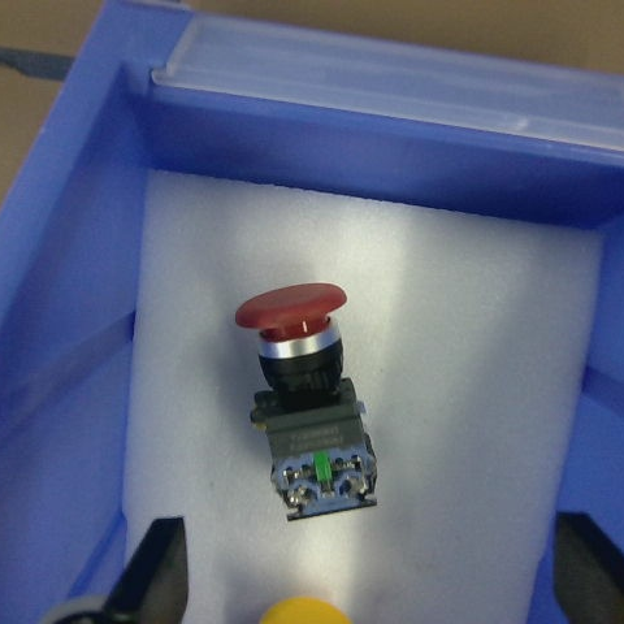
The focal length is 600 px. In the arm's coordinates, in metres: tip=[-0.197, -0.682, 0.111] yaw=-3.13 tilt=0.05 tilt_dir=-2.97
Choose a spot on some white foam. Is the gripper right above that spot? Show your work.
White foam: at (466, 317)
Where the gripper would land: (350, 468)
Error right in the image ≈ 0.049 m
Error up in the image ≈ 0.046 m
Image right, in the arm's axes = (cos(yaw), sin(yaw)) = (cos(-3.13), sin(-3.13)) = (-1.000, -0.012)
Image up, in the arm's axes = (-sin(yaw), cos(yaw)) = (0.012, -1.000)
Move = error right × image right + error up × image up = 0.049 × (-1.000, -0.012) + 0.046 × (0.012, -1.000) = (-0.048, -0.047) m
Goal = tip + move = (-0.197, -0.682) + (-0.048, -0.047) = (-0.245, -0.729) m
Length of the move = √((-0.048)² + (-0.047)²) = 0.067 m
Lined up (within 0.02 m)? 0.067 ≥ 0.02, so no
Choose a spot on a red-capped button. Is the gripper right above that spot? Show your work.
Red-capped button: at (289, 312)
Where the gripper would land: (350, 468)
Error right in the image ≈ -0.019 m
Error up in the image ≈ 0.053 m
Image right, in the arm's axes = (cos(yaw), sin(yaw)) = (cos(-3.13), sin(-3.13)) = (-1.000, -0.012)
Image up, in the arm's axes = (-sin(yaw), cos(yaw)) = (0.012, -1.000)
Move = error right × image right + error up × image up = -0.019 × (-1.000, -0.012) + 0.053 × (0.012, -1.000) = (0.020, -0.053) m
Goal = tip + move = (-0.197, -0.682) + (0.020, -0.053) = (-0.177, -0.735) m
Length of the move = √(0.020² + (-0.053)²) = 0.057 m
Lined up (within 0.02 m)? 0.057 ≥ 0.02, so no
